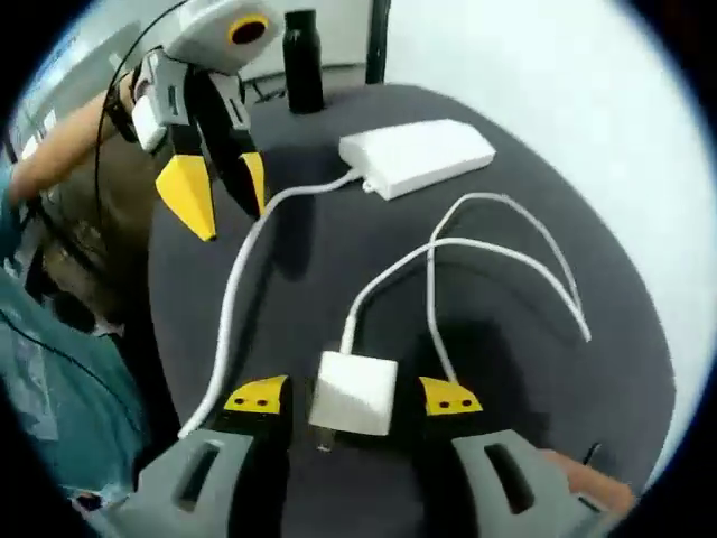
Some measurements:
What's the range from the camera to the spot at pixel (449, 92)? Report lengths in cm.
Somewhere near 47.6 cm.

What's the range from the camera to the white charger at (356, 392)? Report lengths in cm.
Somewhere near 10.7 cm.

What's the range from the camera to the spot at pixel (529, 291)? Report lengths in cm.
Somewhere near 17.9 cm.

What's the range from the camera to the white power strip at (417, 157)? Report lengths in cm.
Somewhere near 23.0 cm.

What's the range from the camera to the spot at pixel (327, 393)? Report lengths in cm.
Somewhere near 10.6 cm.

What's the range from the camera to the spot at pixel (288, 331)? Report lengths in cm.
Somewhere near 16.1 cm.

